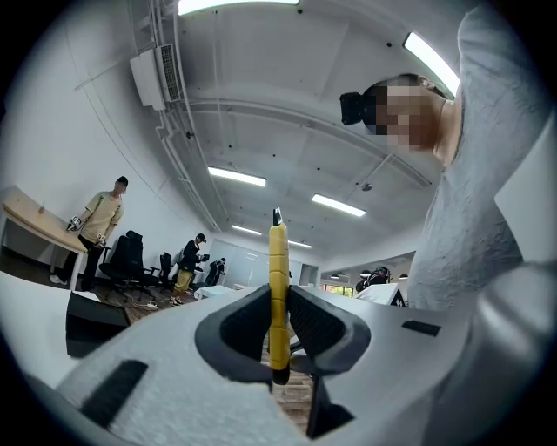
which one is more distant the spot at 184,184 or the spot at 214,114
Return JSON.
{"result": "spot at 184,184"}

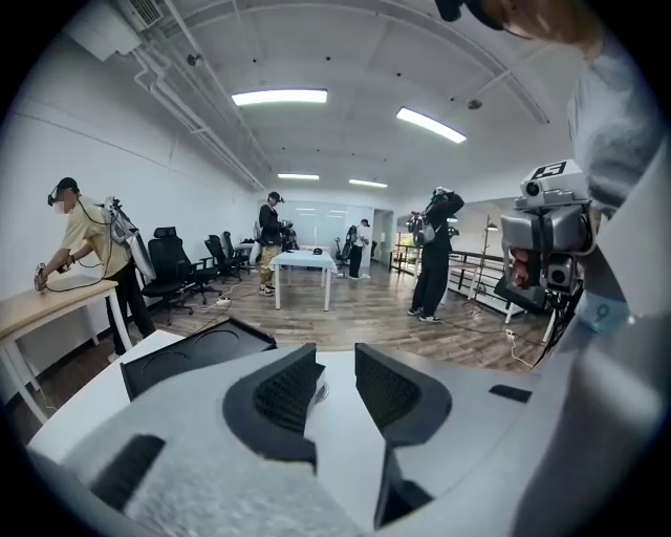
which one is more distant the spot at 279,208 or the spot at 310,331
Return JSON.
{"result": "spot at 279,208"}

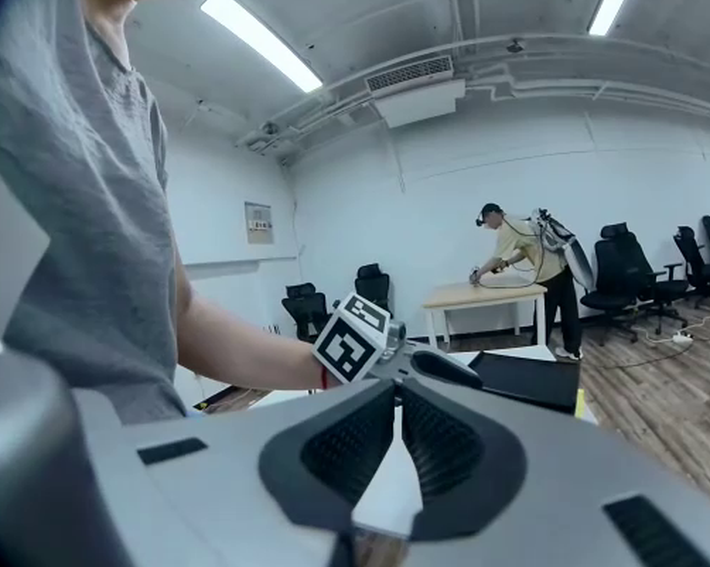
which one is more distant the spot at 282,187 or the box at pixel 526,379
Return JSON.
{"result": "spot at 282,187"}

